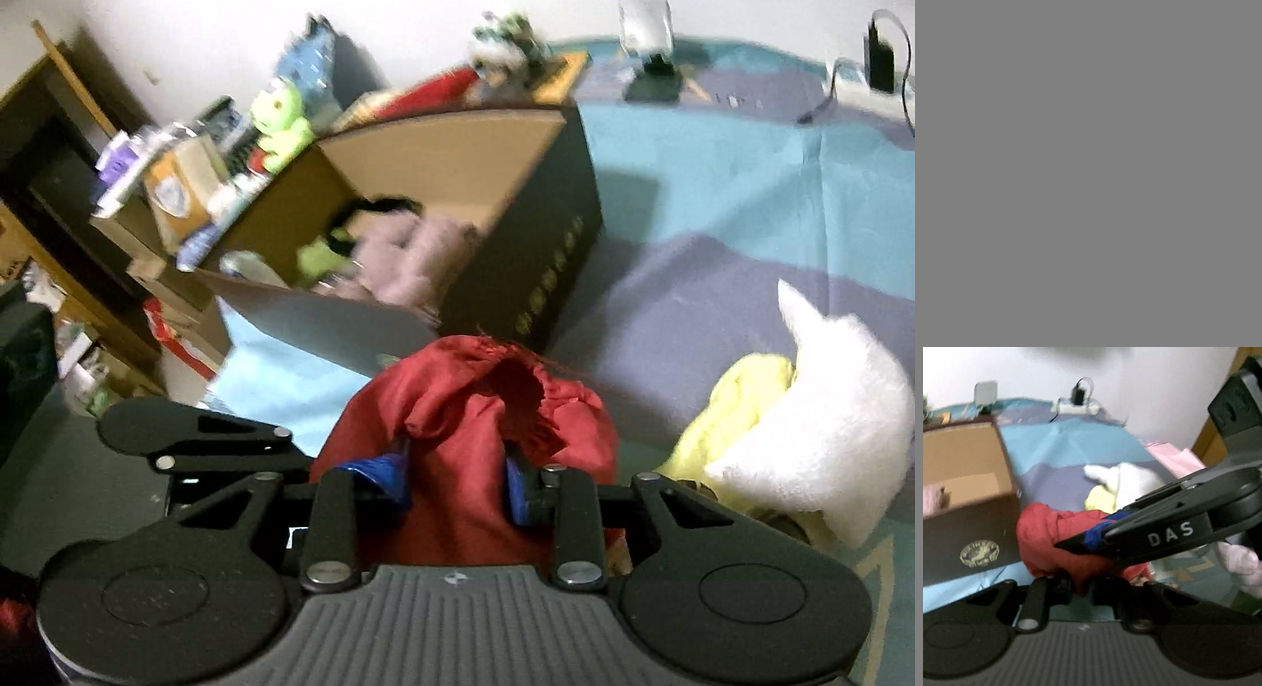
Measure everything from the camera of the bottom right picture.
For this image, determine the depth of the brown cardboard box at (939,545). 5.1 inches.
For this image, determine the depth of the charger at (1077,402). 22.9 inches.
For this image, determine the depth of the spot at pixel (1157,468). 18.9 inches.
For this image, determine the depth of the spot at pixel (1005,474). 8.0 inches.
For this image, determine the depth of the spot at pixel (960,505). 4.8 inches.
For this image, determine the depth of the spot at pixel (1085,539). 4.5 inches.
